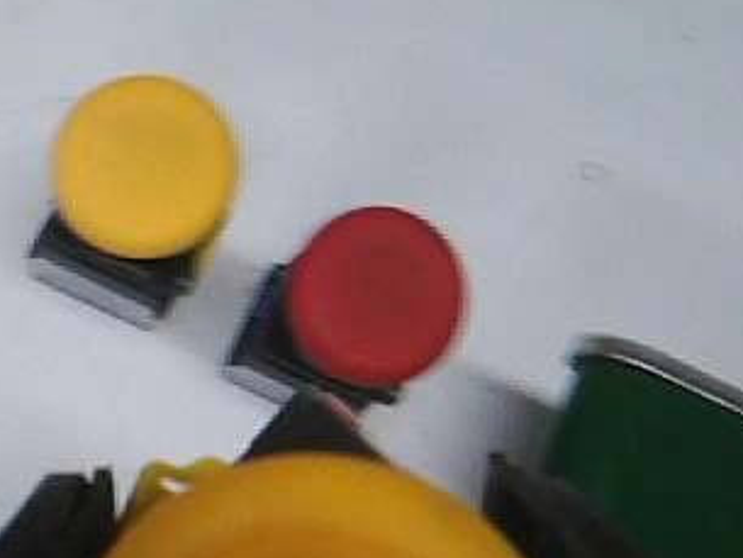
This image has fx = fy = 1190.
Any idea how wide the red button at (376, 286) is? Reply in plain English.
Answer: It measures about 0.038 meters.
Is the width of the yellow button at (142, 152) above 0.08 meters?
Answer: No.
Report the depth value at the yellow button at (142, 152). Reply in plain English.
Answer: I'd estimate 0.240 meters.
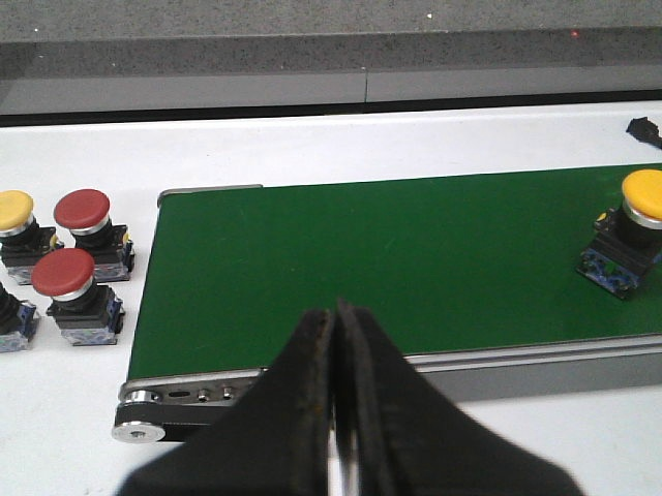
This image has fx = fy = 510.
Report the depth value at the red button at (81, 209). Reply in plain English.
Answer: I'd estimate 0.366 meters.
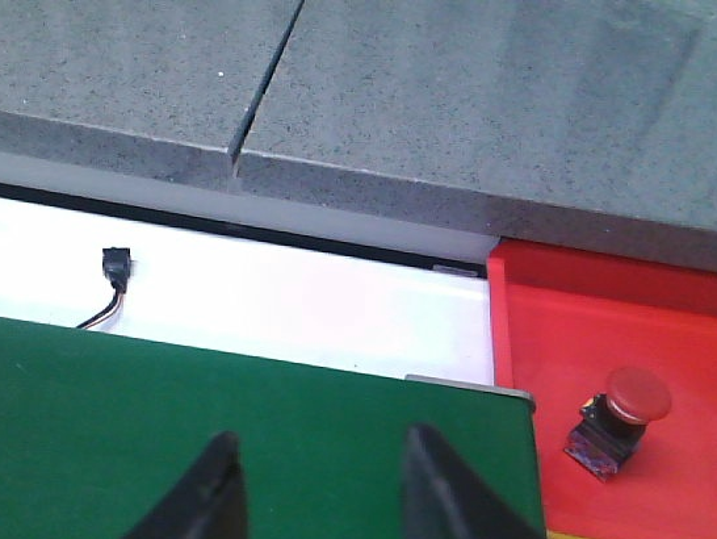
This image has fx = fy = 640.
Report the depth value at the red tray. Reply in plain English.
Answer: I'd estimate 0.535 meters.
